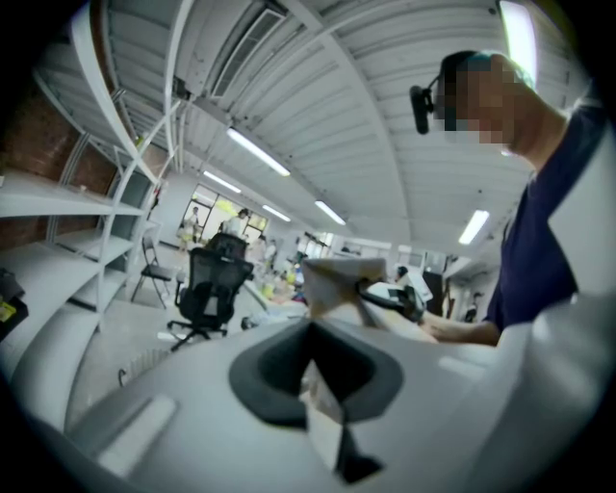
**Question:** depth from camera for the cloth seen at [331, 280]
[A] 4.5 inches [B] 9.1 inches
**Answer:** B

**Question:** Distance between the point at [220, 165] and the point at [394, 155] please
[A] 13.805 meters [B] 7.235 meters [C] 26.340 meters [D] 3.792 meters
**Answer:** D

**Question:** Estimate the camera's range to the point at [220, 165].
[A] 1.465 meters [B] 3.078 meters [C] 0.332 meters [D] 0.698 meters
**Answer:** B

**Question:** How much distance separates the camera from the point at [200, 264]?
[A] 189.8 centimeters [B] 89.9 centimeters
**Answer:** B

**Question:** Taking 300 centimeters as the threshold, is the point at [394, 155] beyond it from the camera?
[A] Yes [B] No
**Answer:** B

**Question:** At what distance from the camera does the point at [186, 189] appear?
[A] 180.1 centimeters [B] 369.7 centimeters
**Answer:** B

